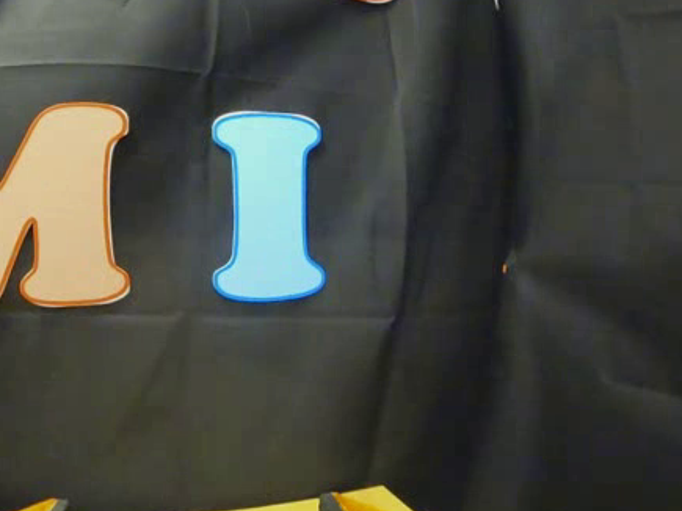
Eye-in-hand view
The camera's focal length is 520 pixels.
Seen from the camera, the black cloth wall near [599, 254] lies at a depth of 31.0 inches.
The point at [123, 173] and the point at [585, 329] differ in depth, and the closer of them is the point at [123, 173].
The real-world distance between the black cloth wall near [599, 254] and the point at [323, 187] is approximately 18.5 inches.
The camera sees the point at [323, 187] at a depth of 29.5 inches.
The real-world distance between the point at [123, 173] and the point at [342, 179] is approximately 12.4 inches.
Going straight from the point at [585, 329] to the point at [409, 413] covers 13.3 inches.
